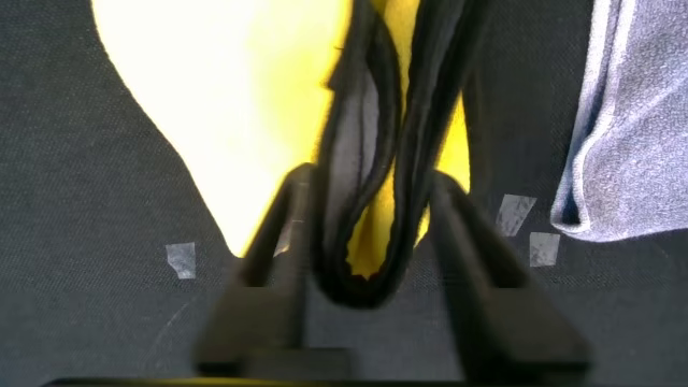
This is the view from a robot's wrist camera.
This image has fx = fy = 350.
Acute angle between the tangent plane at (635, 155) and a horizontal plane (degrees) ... 3 degrees
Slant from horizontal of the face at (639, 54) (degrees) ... 32 degrees
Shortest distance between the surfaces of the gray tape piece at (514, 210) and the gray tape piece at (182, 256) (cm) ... 18.5cm
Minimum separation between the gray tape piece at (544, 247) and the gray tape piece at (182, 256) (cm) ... 21.0cm
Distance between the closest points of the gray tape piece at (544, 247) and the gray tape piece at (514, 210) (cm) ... 1.0cm
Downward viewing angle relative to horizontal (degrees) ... 67 degrees
